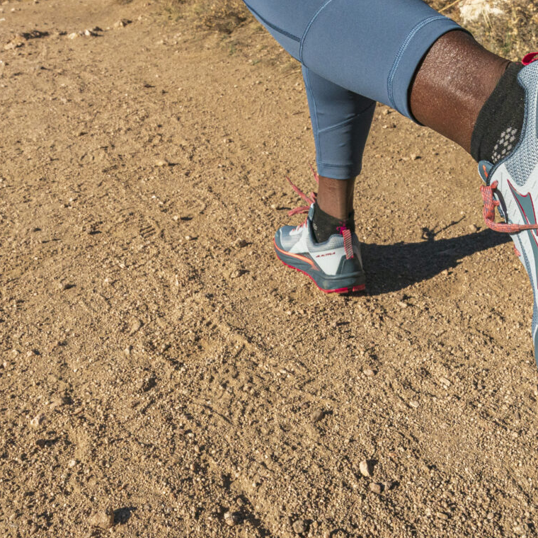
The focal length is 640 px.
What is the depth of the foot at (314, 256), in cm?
116.0
